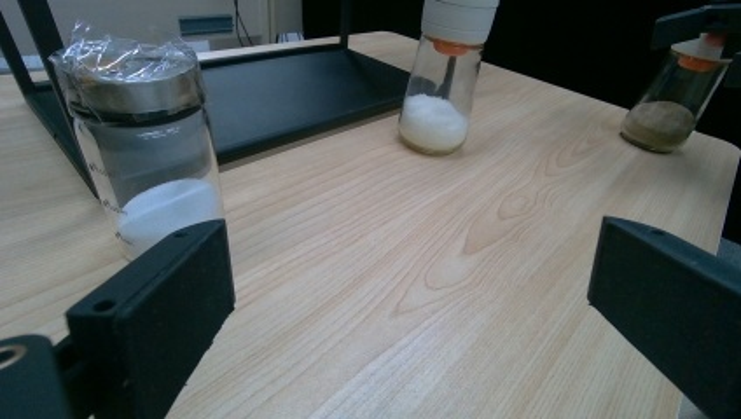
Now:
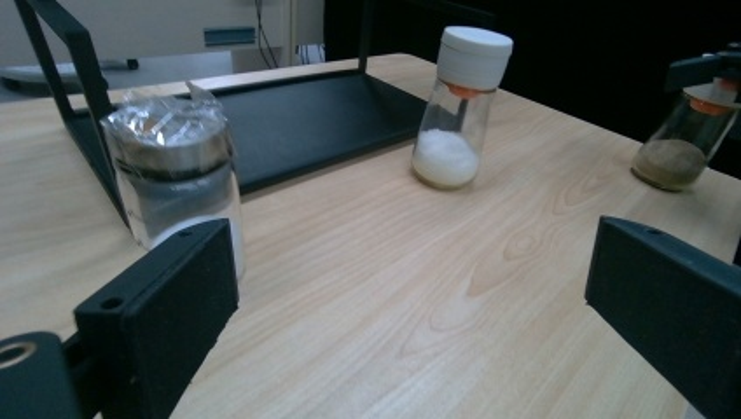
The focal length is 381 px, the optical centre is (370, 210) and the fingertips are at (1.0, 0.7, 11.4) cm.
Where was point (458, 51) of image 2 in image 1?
[444, 2]
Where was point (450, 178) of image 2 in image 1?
[439, 142]
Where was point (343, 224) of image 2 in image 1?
[329, 189]
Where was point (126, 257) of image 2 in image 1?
[96, 226]
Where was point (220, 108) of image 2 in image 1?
[190, 50]
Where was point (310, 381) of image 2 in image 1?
[299, 343]
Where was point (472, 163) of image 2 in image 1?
[461, 126]
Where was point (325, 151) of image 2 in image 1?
[308, 119]
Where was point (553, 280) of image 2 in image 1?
[549, 237]
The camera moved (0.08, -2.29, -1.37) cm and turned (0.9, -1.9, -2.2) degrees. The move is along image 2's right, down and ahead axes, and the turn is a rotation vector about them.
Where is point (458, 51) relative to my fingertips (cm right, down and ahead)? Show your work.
In image 1: (444, 2)
Lens distortion: small
Without the rotation = (444, 2) rotated by (-0.9, 1.9, 2.2) degrees = (464, 11)
Parallax in y = 11 - 51 = -40 px
Pixels from centre = 11 - 210 = -199 px
Depth = (focal length × move down - pixels from centre × move ahead) / parallax = (381 × (-2.29) - (-199) × (-1.37)) / (-40) = (-872.49 - 272.63) / (-40) = -1145.12 / (-40) = 28.6 cm
Right of the camera = (x - centre x) × depth / focal length = (458 - 370) × 28.6 / 381 = 6.6 cm
Down from the camera = (y - centre y) × depth / focal length = (51 - 210) × 28.6 / 381 = -11.9 cm
From the fingertips = (right, down, depth) - fingertips = (6.6, -11.9, 28.6) - (1.0, 0.7, 11.4) = (5.6, -12.6, 17.2) cm
Would closing now pinch that exact spot? no
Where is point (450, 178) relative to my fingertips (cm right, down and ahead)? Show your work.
In image 1: (439, 142)
Lens distortion: small
Without the rotation = (439, 142) rotated by (-0.9, 1.9, 2.2) degrees = (454, 151)
Parallax in y = 151 - 178 = -27 px
Pixels from centre = 151 - 210 = -59 px
Depth = (focal length × move down - pixels from centre × move ahead) / parallax = (381 × (-2.29) - (-59) × (-1.37)) / (-27) = (-872.49 - 80.83) / (-27) = -953.32 / (-27) = 35.3 cm
Right of the camera = (x - centre x) × depth / focal length = (450 - 370) × 35.3 / 381 = 7.4 cm
Down from the camera = (y - centre y) × depth / focal length = (178 - 210) × 35.3 / 381 = -3.0 cm
From the fingertips = (right, down, depth) - fingertips = (7.4, -3.0, 35.3) - (1.0, 0.7, 11.4) = (6.4, -3.7, 23.9) cm
Would closing now pinch that exact spot? no
